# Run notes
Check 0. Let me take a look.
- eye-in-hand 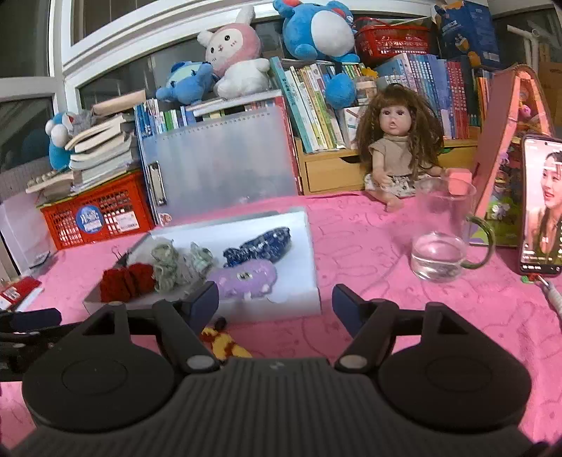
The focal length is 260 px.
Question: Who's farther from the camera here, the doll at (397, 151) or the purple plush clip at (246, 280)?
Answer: The doll

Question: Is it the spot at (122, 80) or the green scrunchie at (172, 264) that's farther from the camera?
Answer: The spot at (122, 80)

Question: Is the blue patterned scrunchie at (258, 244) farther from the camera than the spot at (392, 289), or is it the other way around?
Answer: The blue patterned scrunchie at (258, 244)

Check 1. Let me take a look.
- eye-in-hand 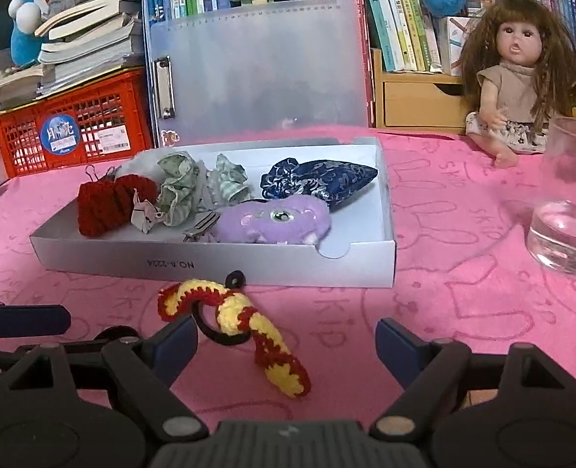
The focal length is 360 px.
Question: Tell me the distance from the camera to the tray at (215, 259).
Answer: Roughly 9.2 inches

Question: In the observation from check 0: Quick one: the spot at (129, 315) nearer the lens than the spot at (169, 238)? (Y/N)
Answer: Y

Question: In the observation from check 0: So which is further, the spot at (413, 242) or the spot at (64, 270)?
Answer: The spot at (64, 270)

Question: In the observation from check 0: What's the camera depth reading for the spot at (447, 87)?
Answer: Roughly 20.5 inches

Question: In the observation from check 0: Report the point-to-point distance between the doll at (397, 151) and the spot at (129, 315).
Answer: Roughly 20.6 inches

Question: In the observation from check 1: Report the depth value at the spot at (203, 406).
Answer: Roughly 6.4 inches

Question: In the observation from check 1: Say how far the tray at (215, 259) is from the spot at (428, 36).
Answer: Roughly 20.8 inches

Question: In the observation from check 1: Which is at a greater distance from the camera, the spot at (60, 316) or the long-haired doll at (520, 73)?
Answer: The long-haired doll at (520, 73)

